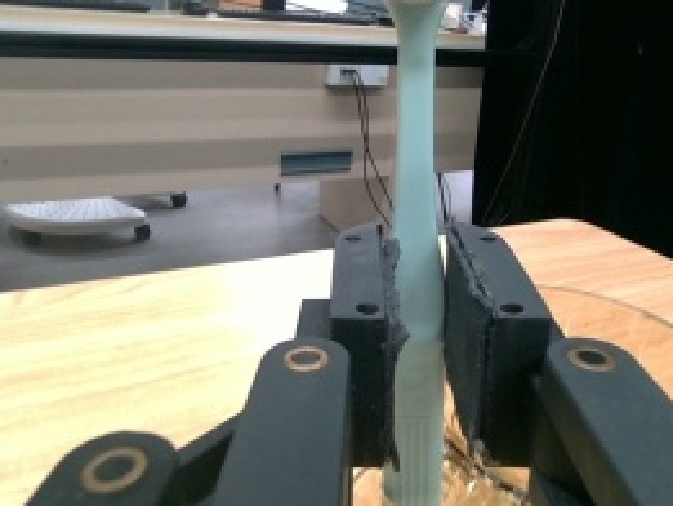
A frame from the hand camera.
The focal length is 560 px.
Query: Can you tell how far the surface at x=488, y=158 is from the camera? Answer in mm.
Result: approx. 1459 millimeters
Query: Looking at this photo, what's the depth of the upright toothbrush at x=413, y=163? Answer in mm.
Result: approx. 95 millimeters
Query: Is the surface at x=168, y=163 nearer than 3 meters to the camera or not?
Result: yes
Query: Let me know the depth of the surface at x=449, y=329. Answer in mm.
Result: approx. 95 millimeters
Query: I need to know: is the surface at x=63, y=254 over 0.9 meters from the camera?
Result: yes
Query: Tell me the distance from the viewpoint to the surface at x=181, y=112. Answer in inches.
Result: approx. 53.4 inches
